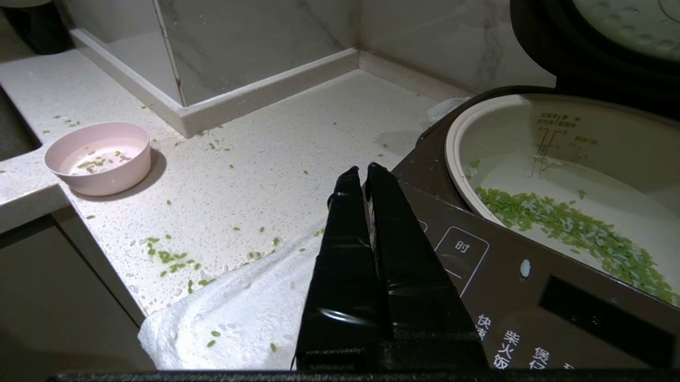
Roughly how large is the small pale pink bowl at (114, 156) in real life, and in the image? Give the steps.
True span ≈ 12.4 cm
Endpoints: (52, 170), (150, 149)
Apparent span = √((150 - 52)² + (170 - 149)²) = 100 px
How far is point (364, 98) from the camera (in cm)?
68.4
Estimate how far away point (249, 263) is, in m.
0.384
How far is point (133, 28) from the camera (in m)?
0.526
